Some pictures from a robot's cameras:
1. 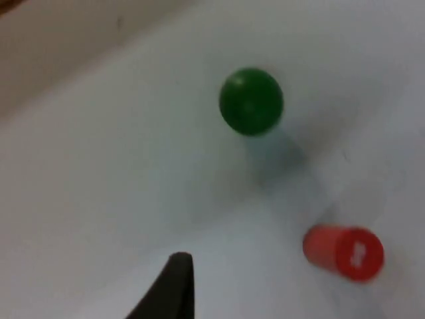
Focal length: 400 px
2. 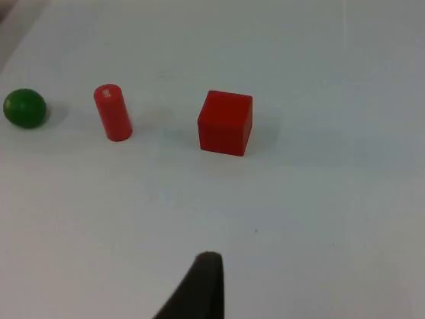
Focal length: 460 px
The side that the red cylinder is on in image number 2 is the left.
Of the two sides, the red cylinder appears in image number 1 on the right.
